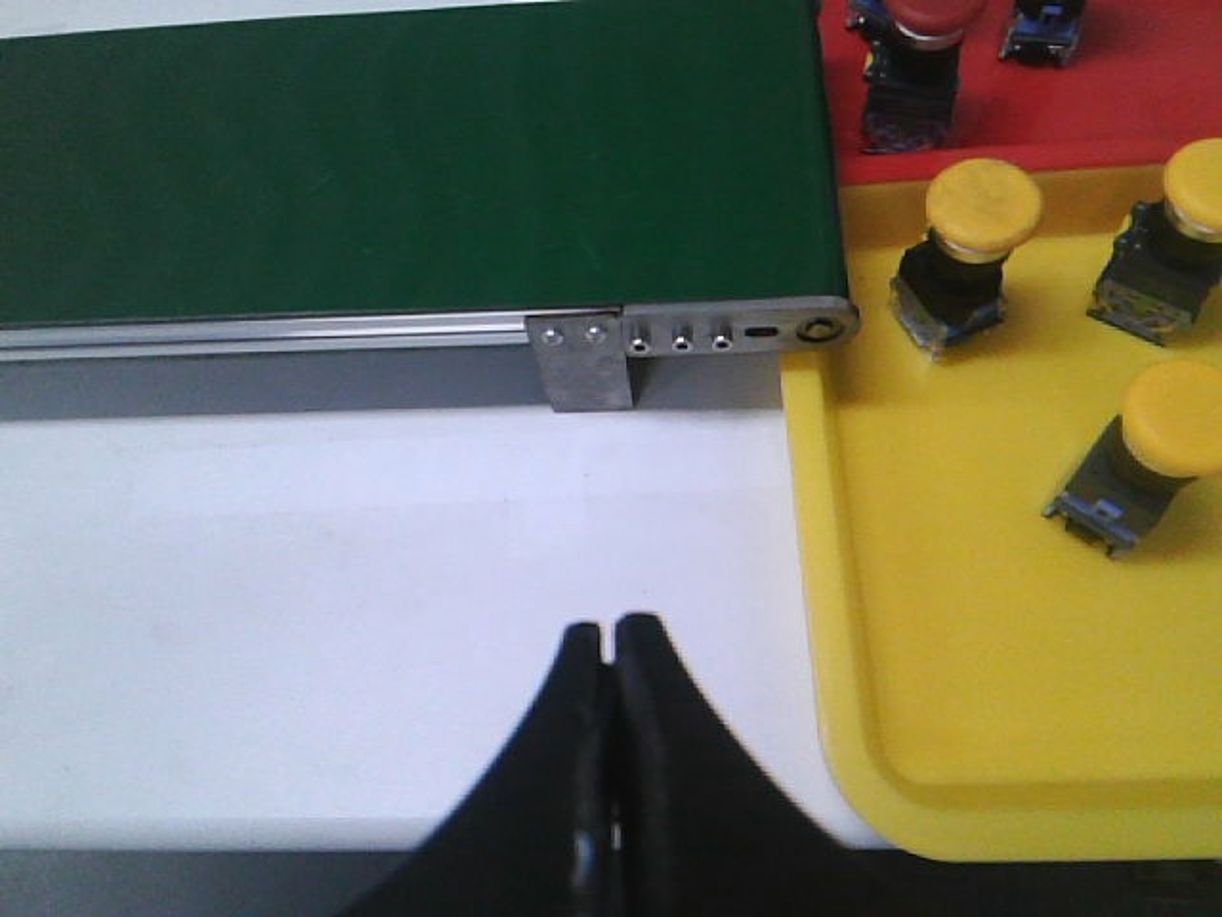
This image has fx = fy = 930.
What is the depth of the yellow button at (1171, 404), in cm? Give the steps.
True size ≈ 3.5 cm
Endpoints: (1171, 362), (1171, 476)
Size in pixels = 476 - 362 = 114 px
Distance = focal length * true size / size in pixels = 930 * 3.5 / 114 = 28.6 cm
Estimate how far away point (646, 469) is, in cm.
37.1
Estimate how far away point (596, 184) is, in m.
0.345
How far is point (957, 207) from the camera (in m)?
0.314
